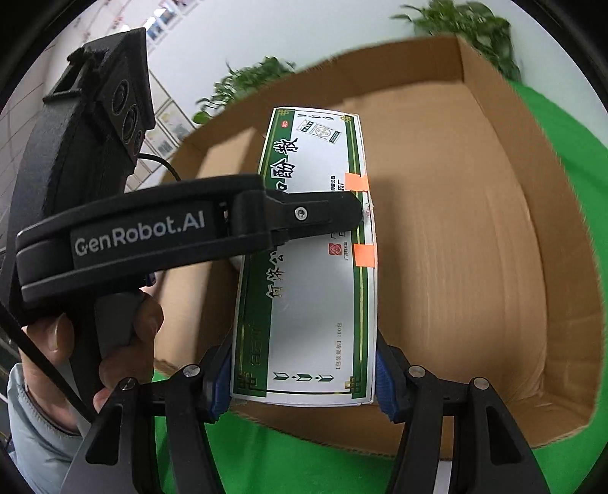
> What depth would a depth sensor at the camera report for pixel 280,183?
It's about 4.4 inches away.
> What depth would a depth sensor at the camera report for pixel 254,143?
It's about 9.7 inches away.
> What depth would a depth sensor at the camera report for pixel 344,277?
It's about 3.8 inches away.
> What depth would a depth sensor at the camera report for pixel 423,344?
It's about 5.2 inches away.
> What depth would a depth sensor at the camera report for pixel 336,295?
It's about 3.7 inches away.
